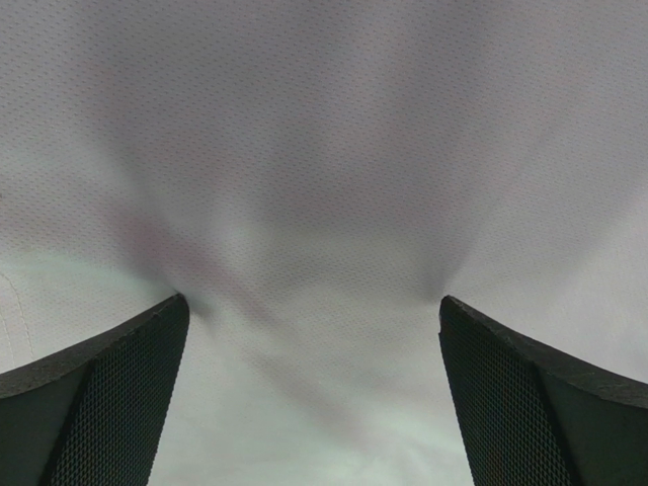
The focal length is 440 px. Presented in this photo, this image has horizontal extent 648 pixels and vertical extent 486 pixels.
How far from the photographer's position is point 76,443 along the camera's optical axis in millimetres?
77

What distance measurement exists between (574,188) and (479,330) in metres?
0.060

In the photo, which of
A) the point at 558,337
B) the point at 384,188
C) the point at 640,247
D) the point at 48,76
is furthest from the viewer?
the point at 558,337

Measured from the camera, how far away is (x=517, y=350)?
0.093 meters

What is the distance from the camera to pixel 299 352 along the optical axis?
17.2 centimetres

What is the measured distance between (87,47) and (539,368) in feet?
0.398

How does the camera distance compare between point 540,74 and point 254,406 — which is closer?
point 540,74

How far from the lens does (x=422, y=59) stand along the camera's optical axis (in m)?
0.110

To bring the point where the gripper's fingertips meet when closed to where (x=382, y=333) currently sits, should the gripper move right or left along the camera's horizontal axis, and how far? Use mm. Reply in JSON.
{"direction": "right", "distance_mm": 26}

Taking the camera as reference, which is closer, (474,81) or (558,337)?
(474,81)

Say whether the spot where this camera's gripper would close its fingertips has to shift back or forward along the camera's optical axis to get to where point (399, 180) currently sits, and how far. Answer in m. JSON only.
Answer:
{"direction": "back", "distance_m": 0.020}

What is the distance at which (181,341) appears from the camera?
0.454ft

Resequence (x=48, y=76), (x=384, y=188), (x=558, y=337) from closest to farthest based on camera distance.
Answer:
(x=48, y=76)
(x=384, y=188)
(x=558, y=337)

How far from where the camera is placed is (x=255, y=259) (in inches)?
5.63

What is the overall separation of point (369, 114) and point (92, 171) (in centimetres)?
7.8

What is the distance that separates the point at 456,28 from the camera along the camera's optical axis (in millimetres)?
106

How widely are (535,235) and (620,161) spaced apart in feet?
0.105

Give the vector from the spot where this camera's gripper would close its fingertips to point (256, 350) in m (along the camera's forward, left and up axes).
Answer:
(0.021, 0.022, -0.022)

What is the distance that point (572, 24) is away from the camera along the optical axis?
0.108 meters

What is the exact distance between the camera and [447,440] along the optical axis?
0.221m

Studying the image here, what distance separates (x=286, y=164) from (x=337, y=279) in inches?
1.84

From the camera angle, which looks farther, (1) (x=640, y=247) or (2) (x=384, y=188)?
(1) (x=640, y=247)

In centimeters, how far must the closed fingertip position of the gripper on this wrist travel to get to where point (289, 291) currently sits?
0.9

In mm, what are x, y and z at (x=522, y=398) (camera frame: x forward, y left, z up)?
(88, -40, -31)

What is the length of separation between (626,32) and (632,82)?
14 mm

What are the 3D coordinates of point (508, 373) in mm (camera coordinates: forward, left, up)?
(95, -40, -28)

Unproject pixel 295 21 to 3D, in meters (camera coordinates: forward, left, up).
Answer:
(0.102, 0.007, 0.052)
